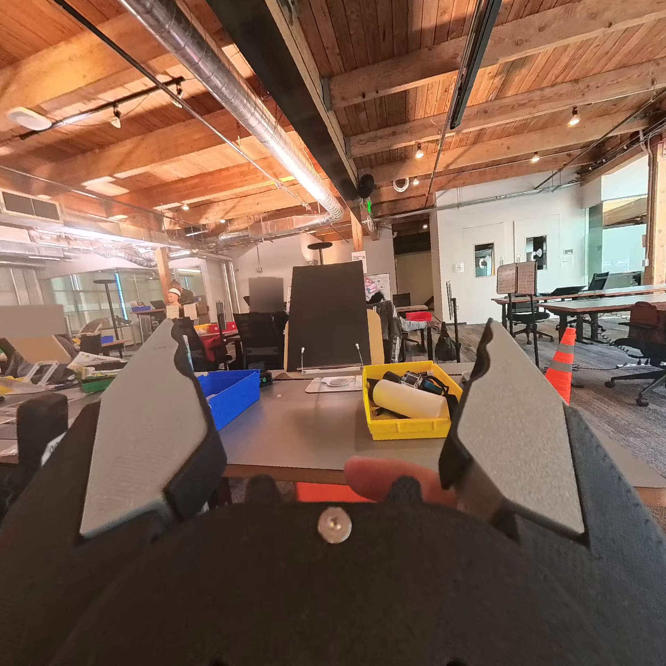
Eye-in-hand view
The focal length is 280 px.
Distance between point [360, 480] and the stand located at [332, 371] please 31.3 inches
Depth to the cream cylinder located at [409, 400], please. 25.6 inches
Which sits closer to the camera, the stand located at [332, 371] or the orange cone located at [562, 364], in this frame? the stand
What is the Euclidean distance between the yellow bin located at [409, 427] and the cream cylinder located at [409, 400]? 3.0 inches
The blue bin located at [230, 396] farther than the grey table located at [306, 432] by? 4.3 inches
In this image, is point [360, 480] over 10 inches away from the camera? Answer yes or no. no
